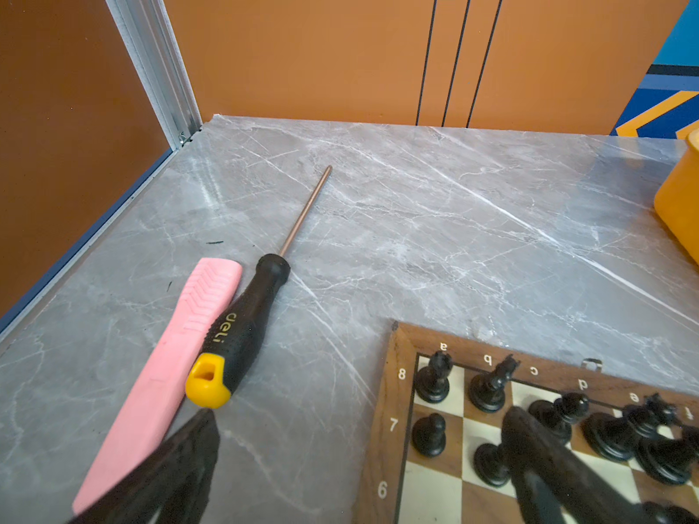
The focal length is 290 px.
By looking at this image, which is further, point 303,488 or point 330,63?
point 330,63

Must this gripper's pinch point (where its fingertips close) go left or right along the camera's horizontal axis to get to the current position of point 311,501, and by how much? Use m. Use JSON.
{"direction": "left", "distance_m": 0.021}

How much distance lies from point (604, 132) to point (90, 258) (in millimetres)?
618

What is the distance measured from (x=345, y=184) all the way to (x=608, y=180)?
0.297m

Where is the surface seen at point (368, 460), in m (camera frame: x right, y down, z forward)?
(0.009, 0.086, 0.138)

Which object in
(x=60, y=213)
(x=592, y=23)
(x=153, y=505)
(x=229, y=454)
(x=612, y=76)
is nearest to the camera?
(x=153, y=505)

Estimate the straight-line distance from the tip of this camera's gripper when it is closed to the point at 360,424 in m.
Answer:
0.075

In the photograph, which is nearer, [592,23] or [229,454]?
[229,454]

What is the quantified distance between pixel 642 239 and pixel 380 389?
0.918ft

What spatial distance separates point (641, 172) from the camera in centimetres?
32.8

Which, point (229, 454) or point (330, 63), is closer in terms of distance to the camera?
point (229, 454)

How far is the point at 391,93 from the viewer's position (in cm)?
40.0

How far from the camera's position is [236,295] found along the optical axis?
0.218 m

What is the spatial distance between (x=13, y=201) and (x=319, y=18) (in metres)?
0.346

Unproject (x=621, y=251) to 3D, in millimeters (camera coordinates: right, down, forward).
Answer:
(238, -8, 246)

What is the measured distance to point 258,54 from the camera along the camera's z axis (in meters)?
0.386

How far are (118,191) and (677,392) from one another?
0.514 m

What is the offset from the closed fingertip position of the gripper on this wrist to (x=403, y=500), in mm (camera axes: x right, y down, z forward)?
(20, 47, 33)

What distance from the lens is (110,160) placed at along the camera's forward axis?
339 mm

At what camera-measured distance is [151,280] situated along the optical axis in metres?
0.229

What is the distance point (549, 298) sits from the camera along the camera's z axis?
0.215 meters

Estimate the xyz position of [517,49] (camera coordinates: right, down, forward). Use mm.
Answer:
(208, -246, 351)

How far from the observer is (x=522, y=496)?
8.3 centimetres

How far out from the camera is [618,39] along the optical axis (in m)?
0.332

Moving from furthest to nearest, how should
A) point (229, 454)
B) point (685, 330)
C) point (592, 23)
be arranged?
point (592, 23) > point (685, 330) > point (229, 454)

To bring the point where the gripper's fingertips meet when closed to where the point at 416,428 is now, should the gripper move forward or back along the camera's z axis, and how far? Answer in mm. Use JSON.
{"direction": "forward", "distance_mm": 47}

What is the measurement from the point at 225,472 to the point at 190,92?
453mm
